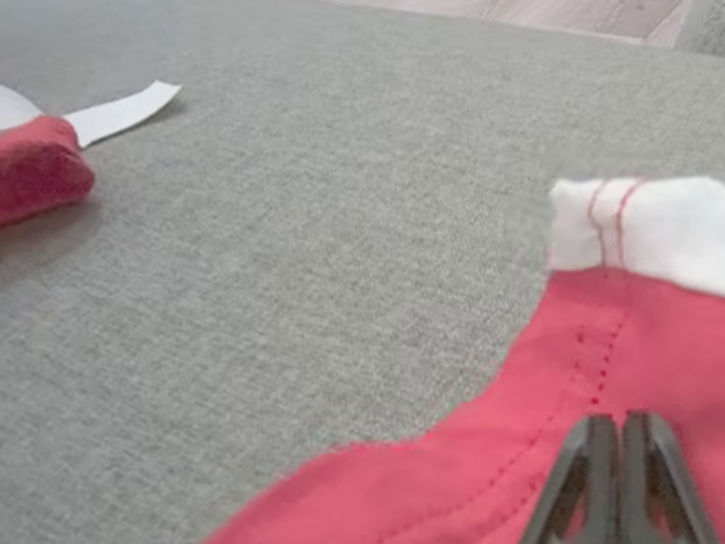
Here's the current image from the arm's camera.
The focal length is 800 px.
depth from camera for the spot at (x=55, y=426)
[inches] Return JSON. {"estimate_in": 6.3}
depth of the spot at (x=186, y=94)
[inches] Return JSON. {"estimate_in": 10.8}
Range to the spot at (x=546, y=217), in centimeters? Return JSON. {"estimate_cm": 17.5}
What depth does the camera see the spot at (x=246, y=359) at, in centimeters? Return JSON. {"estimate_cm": 16.1}
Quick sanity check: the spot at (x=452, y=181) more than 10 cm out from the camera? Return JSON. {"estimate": true}
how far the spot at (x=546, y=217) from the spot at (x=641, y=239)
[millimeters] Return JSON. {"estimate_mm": 44}
